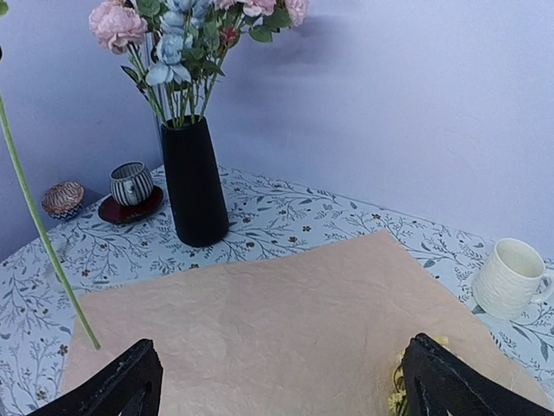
Is this statement true or false: the vase is not to the right of the cream mug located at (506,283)?
Answer:
True
If this photo were converted to a disparity image with closer points shown lighter, which would be lighter, the vase or the cream mug?
Answer:
The cream mug
To grab the vase, should the gripper head left or right in the camera's view?
Answer:
Left
To tow the cream mug further from the centre of the photo, which side of it should the rope be tied to, left or right?
Answer:
Right
For a time-of-flight sensor at the lens, would the cream mug or the vase return its echo later? Answer the vase or the cream mug.
Answer:
The vase
